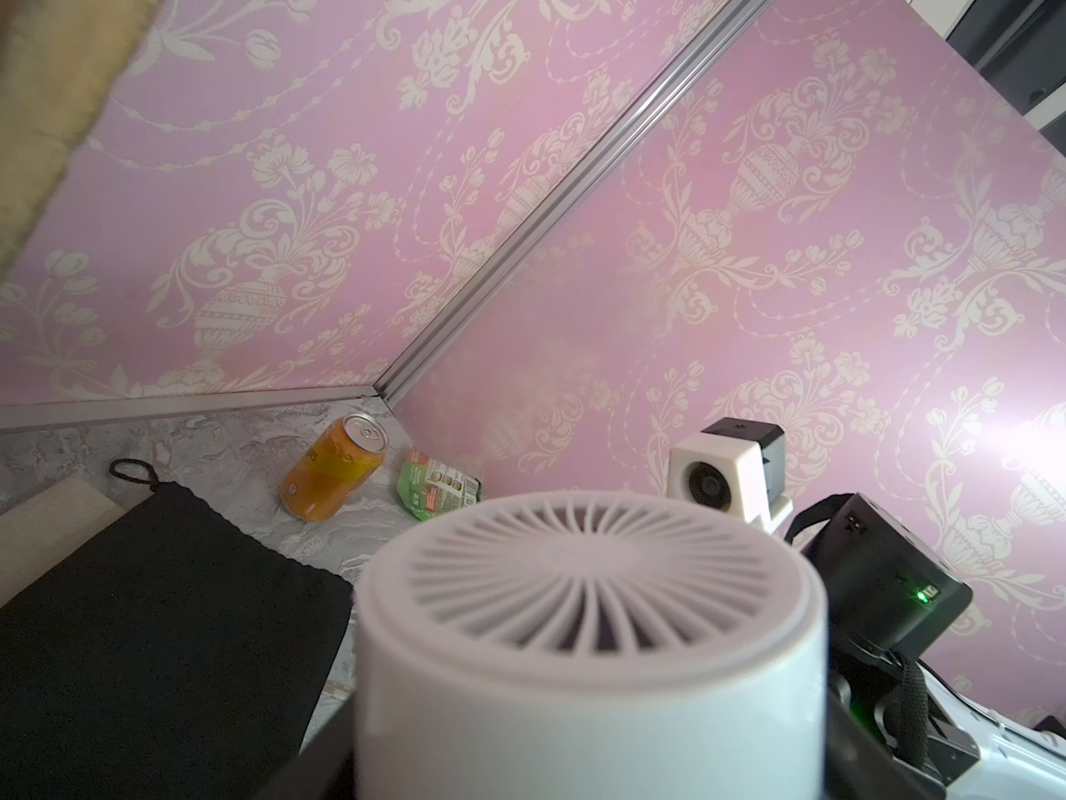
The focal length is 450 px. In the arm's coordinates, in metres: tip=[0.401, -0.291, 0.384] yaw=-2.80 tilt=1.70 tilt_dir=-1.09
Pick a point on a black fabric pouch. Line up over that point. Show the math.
Black fabric pouch: pixel (142, 676)
Going straight down, the gripper lands at: (589, 647)
Offset right in the picture ≈ -0.079 m
Offset up in the picture ≈ 0.164 m (as if seen from straight overhead; perspective puts the point's pixel below the landing spot)
Picture right, in the arm's axes = (cos(yaw), sin(yaw)) = (cos(-2.80), sin(-2.80)) = (-0.942, -0.335)
Picture up, in the arm's axes = (-sin(yaw), cos(yaw)) = (0.335, -0.942)
Move = offset right × picture right + offset up × picture up = -0.079 × (-0.942, -0.335) + 0.164 × (0.335, -0.942) = (0.129, -0.128) m
New position = tip + move = (0.401, -0.291) + (0.129, -0.128) = (0.530, -0.419) m
Distance to move = √(0.129² + (-0.128)²) = 0.182 m
Already lined up (within 0.02 m)? 0.182 ≥ 0.02, so no
